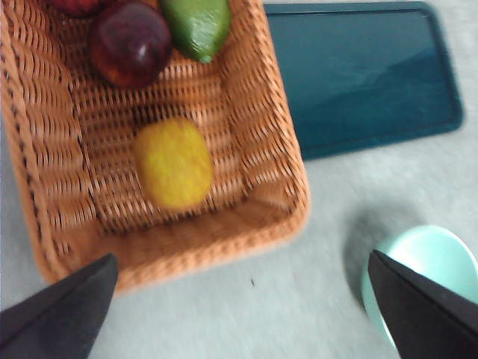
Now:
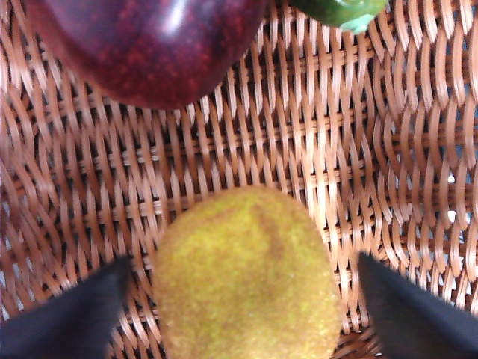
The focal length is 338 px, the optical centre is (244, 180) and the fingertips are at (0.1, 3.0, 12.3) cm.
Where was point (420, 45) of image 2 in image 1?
[240, 69]
